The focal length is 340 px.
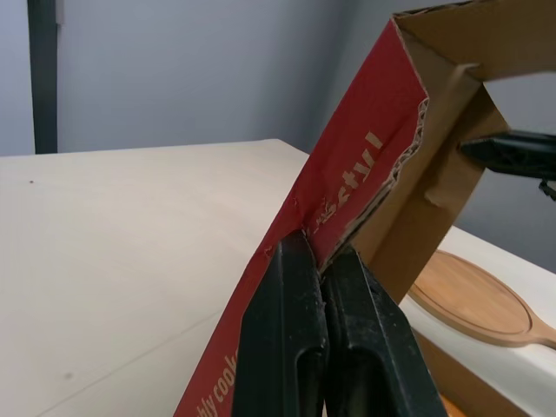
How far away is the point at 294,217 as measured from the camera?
3.87 inches

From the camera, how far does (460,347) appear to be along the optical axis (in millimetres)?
377

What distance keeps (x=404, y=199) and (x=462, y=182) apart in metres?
0.042

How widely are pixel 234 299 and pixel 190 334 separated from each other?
207mm

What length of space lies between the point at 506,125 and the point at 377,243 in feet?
0.374

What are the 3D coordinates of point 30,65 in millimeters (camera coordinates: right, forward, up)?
(-466, 641, 275)

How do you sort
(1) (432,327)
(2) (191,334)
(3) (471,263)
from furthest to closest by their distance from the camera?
1. (3) (471,263)
2. (1) (432,327)
3. (2) (191,334)

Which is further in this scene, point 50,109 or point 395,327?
point 50,109

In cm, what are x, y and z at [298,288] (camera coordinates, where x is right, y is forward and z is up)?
(0.4, 6.4, -1.5)

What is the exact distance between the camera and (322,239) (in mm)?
77

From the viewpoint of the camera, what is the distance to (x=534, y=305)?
1.649 feet

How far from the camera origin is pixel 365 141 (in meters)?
0.077

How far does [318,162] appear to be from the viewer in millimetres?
96

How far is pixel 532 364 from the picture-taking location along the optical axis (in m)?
0.382

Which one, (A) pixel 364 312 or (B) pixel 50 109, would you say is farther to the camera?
(B) pixel 50 109

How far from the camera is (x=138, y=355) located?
267mm

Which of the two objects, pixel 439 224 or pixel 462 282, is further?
pixel 462 282

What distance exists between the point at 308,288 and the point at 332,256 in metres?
0.010

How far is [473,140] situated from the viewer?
0.226 metres

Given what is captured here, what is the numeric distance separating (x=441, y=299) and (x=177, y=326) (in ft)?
1.068

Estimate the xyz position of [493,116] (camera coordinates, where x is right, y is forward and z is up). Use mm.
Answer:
(140, 220, 61)

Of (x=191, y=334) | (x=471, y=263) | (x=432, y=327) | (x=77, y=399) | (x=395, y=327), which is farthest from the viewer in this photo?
(x=471, y=263)

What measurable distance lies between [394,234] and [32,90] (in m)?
0.746
